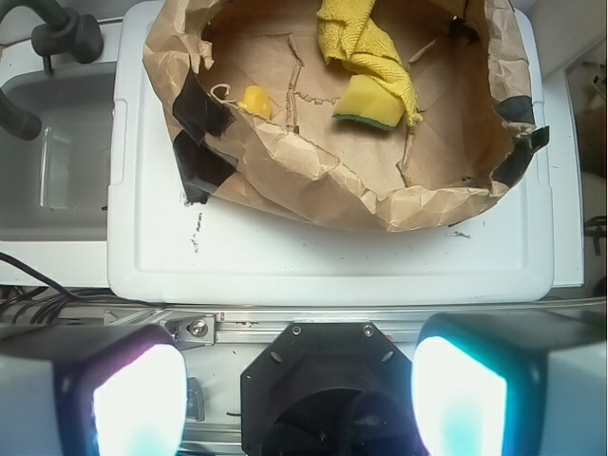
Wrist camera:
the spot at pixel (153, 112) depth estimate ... 29.3cm
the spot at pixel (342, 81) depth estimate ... 27.9cm
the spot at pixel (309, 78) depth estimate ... 27.9cm
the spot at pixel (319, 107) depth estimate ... 27.8cm
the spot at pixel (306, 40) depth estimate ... 28.1cm
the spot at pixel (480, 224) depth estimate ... 28.7cm
